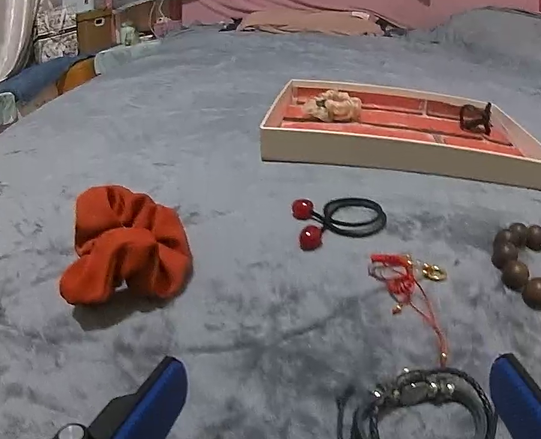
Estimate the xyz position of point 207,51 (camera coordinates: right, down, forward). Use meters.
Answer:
(-0.209, -0.510, 1.042)

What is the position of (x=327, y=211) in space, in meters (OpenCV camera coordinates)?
(0.044, -0.007, 0.281)

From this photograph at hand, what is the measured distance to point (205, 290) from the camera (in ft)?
0.73

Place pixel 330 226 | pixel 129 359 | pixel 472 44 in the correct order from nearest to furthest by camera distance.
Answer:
pixel 129 359, pixel 330 226, pixel 472 44

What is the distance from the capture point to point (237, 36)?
1309 millimetres

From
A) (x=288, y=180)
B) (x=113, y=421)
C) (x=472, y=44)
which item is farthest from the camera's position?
(x=472, y=44)

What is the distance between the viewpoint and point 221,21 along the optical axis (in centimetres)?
178.2

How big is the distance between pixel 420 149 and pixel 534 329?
208mm

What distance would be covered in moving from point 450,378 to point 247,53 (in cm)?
102.6

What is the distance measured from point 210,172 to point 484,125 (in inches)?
15.69

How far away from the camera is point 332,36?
1.36 metres

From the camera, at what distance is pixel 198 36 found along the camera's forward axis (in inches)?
53.02

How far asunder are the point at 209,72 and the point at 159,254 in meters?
0.68

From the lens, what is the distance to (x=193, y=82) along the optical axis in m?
0.71

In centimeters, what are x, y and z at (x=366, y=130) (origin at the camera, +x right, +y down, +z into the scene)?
(11.9, -11.5, 45.0)

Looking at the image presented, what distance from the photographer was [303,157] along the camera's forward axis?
363 mm

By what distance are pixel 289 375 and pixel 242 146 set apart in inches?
11.47

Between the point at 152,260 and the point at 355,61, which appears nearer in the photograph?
the point at 152,260

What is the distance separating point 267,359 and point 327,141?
0.23 m

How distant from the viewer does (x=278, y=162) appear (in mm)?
372

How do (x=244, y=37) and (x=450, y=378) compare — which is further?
(x=244, y=37)

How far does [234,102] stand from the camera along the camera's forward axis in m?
0.56

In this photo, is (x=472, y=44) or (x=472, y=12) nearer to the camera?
(x=472, y=44)
